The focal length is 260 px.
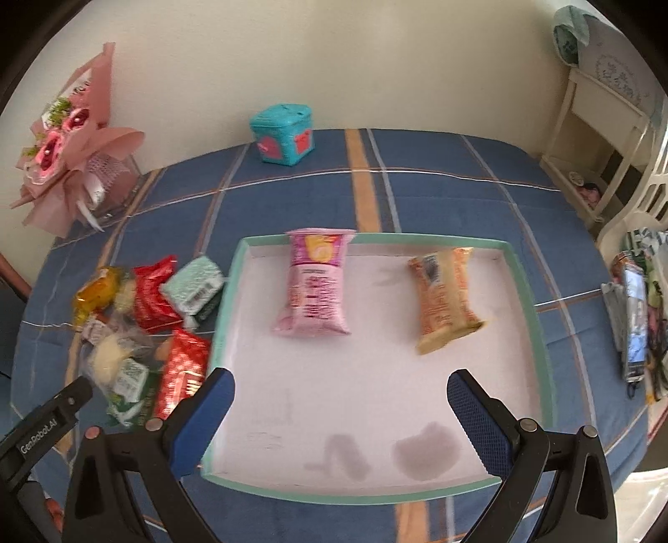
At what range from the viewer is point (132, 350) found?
0.626 ft

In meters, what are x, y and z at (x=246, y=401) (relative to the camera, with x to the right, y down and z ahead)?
(-0.080, 0.093, 0.200)

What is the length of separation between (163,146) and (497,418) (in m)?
0.64

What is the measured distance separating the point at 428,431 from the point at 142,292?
11.68 inches

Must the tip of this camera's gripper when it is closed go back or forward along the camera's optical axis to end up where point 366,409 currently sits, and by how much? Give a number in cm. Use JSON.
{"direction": "forward", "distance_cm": 6.5}

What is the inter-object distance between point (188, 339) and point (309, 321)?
4.35 inches

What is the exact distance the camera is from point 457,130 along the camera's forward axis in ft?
1.38

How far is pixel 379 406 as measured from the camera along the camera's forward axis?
195mm

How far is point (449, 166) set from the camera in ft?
1.17

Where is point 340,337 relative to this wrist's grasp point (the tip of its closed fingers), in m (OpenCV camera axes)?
(0.001, 0.002, 0.097)

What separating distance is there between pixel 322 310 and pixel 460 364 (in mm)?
133

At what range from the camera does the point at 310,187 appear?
32.9 centimetres

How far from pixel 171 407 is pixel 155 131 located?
0.53 m

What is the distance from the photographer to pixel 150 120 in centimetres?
32.6

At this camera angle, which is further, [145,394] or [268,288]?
[268,288]

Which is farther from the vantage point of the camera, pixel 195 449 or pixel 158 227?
pixel 158 227

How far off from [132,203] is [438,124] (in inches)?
25.27

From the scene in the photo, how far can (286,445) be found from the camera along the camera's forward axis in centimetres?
18.1

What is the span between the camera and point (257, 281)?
10.17 inches

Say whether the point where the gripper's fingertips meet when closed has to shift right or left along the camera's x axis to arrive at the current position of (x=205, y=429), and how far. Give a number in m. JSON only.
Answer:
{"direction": "left", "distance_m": 0.048}

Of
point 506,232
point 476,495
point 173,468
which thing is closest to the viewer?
point 173,468

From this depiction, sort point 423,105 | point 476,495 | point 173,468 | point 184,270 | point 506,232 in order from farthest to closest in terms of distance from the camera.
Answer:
point 423,105
point 506,232
point 184,270
point 476,495
point 173,468

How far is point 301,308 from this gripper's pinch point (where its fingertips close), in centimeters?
8.8

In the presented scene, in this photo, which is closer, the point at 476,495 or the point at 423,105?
the point at 476,495

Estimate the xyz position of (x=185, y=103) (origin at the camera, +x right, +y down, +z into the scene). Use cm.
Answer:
(-29.3, -36.8, 32.5)

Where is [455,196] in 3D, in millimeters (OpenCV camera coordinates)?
(164, -136, 315)

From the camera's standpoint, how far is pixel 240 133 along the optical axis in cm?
40.9
